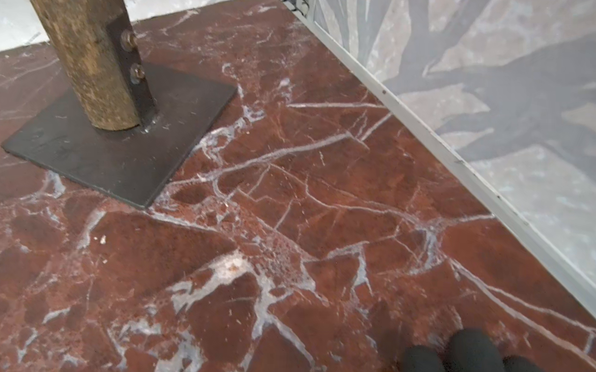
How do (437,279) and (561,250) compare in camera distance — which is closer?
(437,279)

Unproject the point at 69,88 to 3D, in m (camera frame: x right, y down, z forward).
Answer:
(-0.218, -0.086, 0.276)

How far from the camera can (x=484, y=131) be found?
0.307 m

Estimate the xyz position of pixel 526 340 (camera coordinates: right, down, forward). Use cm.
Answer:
(12.0, 7.8, 18.1)

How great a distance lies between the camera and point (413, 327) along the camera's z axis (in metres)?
0.178

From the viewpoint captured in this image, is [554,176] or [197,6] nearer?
[554,176]

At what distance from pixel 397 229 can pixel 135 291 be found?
6.74 inches

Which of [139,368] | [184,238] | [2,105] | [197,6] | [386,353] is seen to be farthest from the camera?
[197,6]

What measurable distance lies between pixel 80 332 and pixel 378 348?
0.165m

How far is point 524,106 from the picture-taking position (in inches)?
10.84

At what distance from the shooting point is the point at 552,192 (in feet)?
0.888

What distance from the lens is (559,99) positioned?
0.841ft

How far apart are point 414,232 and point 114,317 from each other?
193 mm

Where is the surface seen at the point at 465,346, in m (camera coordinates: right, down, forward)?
(0.077, 0.071, 0.154)

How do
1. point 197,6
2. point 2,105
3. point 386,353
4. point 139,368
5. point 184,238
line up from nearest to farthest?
point 139,368 → point 386,353 → point 184,238 → point 2,105 → point 197,6

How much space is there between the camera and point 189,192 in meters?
0.220

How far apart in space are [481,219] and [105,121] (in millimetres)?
282

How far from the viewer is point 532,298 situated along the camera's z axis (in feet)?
0.647

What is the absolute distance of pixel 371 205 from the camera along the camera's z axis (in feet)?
0.751

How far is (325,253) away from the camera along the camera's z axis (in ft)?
0.659

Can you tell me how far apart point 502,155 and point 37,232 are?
36.6cm

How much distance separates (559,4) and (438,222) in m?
0.154

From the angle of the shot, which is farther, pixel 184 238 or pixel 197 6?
pixel 197 6
